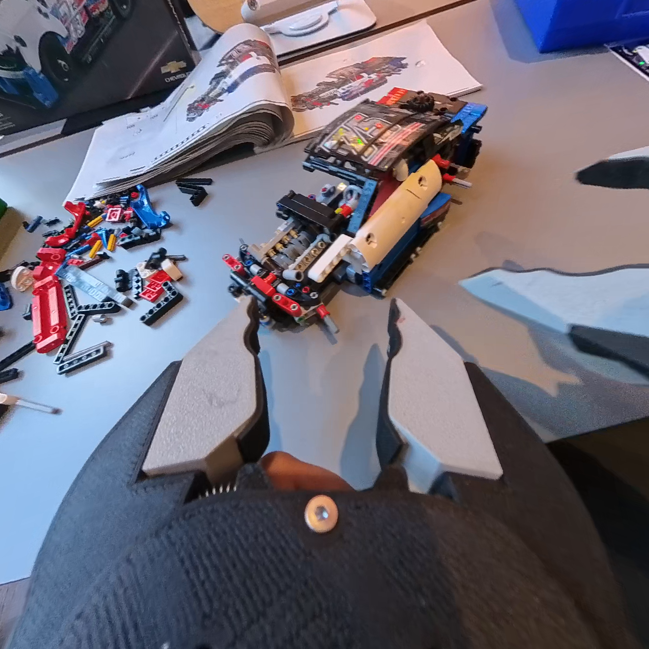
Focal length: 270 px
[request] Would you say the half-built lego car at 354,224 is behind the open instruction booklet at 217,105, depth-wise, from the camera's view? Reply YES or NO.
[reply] NO
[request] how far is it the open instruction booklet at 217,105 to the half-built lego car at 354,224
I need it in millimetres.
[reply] 267 mm
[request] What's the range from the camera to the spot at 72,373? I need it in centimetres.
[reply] 22.7 cm
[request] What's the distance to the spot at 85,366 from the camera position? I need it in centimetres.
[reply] 22.8 cm
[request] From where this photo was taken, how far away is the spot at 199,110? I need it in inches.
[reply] 12.8 in
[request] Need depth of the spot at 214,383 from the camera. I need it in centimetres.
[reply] 8.2 cm
